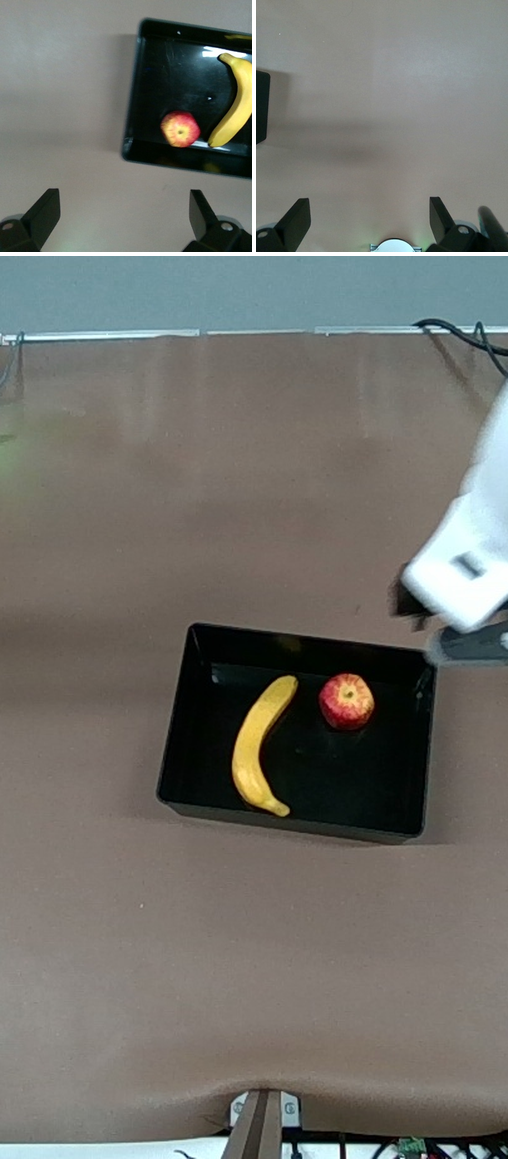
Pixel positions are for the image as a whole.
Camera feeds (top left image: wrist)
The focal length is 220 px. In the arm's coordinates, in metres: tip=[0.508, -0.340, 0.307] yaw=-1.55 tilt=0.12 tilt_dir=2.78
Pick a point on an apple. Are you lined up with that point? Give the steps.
Apple: at (180, 129)
Spot straight below the gripper: (139, 117)
Gap right in the picture ≈ 0.077 m
Gap up in the picture ≈ -0.010 m
Picture right, in the arm's axes = (cos(yaw), sin(yaw)) = (cos(-1.55), sin(-1.55)) = (0.021, -1.000)
Picture up, in the arm's axes = (-sin(yaw), cos(yaw)) = (1.000, 0.021)
Move = gap right × picture right + gap up × picture up = 0.077 × (0.021, -1.000) + (-0.010) × (1.000, 0.021) = (-0.008, -0.077) m
Target = tip + move = (0.508, -0.340) + (-0.008, -0.077) = (0.500, -0.417) m
Distance to move = √((-0.008)² + (-0.077)²) = 0.077 m
Lined up (within 0.02 m)? 0.077 ≥ 0.02, so no
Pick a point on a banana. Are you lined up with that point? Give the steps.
Banana: at (239, 101)
Spot straight below the gripper: (139, 117)
Gap right in the picture ≈ 0.194 m
Gap up in the picture ≈ 0.036 m
Picture right, in the arm's axes = (cos(yaw), sin(yaw)) = (cos(-1.55), sin(-1.55)) = (0.021, -1.000)
Picture up, in the arm's axes = (-sin(yaw), cos(yaw)) = (1.000, 0.021)
Move = gap right × picture right + gap up × picture up = 0.194 × (0.021, -1.000) + 0.036 × (1.000, 0.021) = (0.040, -0.193) m
Target = tip + move = (0.508, -0.340) + (0.040, -0.193) = (0.548, -0.533) m
Distance to move = √(0.040² + (-0.193)²) = 0.197 m
Lined up (within 0.02 m)? 0.197 ≥ 0.02, so no
